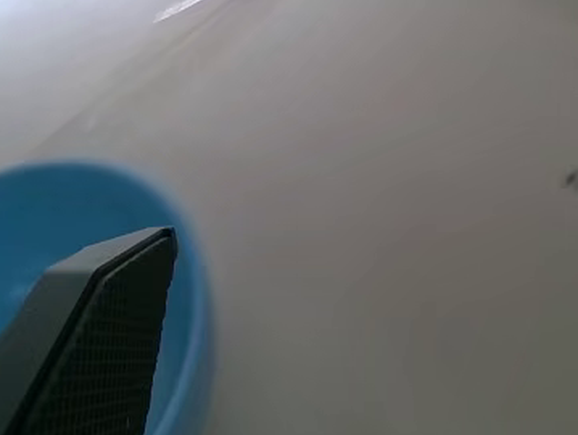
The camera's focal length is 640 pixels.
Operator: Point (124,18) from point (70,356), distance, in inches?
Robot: 12.2 inches
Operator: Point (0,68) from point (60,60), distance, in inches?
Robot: 1.5 inches
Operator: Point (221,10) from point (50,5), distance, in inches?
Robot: 4.7 inches
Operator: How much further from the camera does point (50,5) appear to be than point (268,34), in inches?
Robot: 3.0 inches
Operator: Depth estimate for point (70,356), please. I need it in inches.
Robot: 2.6 inches
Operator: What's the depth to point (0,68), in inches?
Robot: 13.9 inches
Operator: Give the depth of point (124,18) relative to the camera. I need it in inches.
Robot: 13.6 inches
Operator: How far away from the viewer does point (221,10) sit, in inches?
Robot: 12.7 inches
